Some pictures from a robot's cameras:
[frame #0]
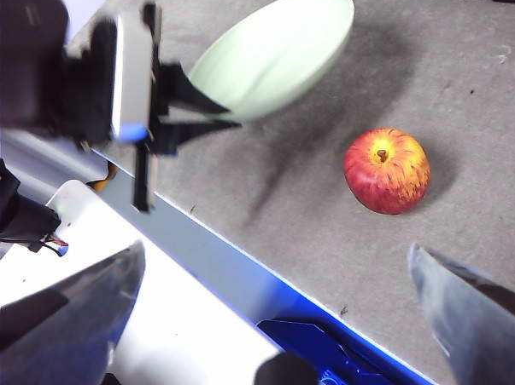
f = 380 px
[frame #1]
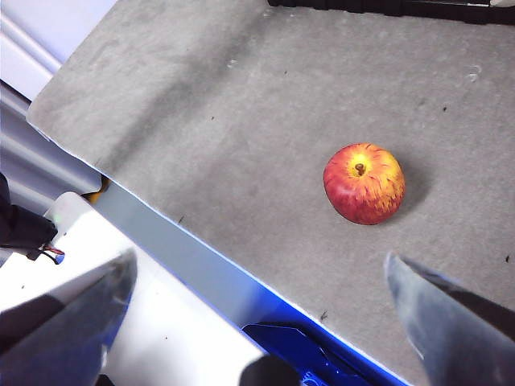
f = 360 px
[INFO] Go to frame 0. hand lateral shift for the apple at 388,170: right: 8.7 centimeters
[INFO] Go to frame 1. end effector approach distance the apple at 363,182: 17.6 centimeters
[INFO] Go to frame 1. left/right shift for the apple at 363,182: right: 8.6 centimeters
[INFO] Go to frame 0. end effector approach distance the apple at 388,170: 17.5 centimeters
